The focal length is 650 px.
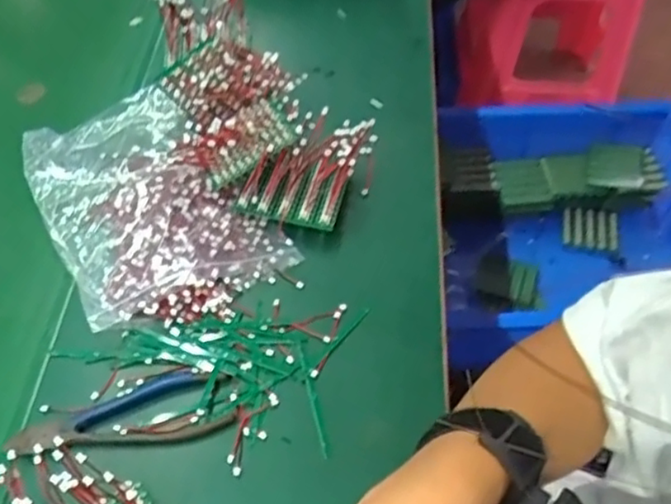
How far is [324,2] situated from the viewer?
888 millimetres

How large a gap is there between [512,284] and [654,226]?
264 millimetres

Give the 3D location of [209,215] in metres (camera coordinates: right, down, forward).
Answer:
(-0.106, -0.031, 0.547)

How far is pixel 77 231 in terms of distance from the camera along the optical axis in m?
0.550

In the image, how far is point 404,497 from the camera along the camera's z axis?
0.963 ft

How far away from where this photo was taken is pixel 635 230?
107.0 centimetres

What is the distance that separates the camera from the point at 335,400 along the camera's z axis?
18.71 inches

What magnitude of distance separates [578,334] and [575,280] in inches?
26.85

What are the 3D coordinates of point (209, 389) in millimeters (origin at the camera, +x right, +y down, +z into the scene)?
(-90, 98, 467)

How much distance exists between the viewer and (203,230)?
0.533 metres

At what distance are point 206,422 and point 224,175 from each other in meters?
0.204

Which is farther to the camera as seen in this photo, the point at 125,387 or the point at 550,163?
the point at 550,163

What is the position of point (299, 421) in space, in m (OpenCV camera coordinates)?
(-0.026, 0.120, 0.461)

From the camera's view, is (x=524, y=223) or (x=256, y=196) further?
(x=524, y=223)

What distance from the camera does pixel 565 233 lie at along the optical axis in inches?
41.85

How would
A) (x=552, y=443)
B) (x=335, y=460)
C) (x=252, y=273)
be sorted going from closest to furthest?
(x=552, y=443)
(x=335, y=460)
(x=252, y=273)

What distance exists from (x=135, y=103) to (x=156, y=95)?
0.021 meters

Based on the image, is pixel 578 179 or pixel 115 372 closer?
pixel 115 372

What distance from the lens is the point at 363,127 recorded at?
58.5cm

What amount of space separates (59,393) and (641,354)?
1.289 feet

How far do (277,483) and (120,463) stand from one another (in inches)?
4.15

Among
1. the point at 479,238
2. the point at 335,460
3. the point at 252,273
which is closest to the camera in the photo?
the point at 335,460

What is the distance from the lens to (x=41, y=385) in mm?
483
